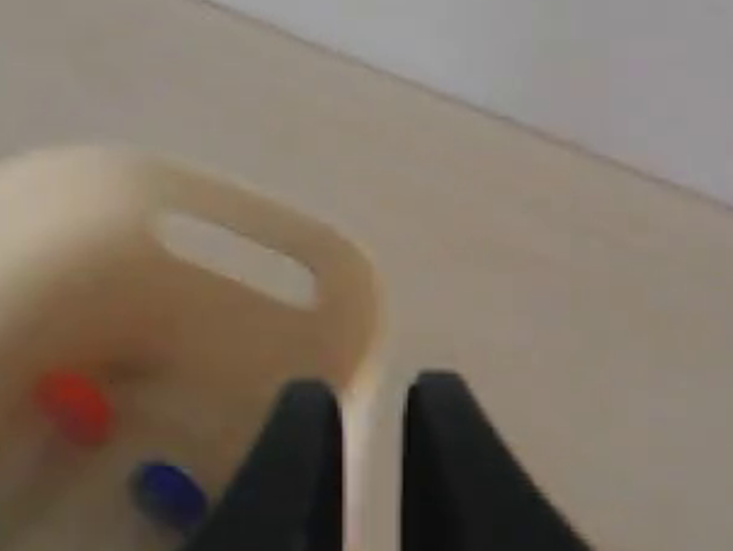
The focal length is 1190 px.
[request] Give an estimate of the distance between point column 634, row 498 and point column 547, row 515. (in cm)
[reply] Around 44.0 cm.
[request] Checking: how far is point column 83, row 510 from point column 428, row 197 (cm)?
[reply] The distance is about 24.0 cm.
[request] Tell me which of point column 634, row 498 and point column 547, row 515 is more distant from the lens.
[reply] Point column 634, row 498 is further away.
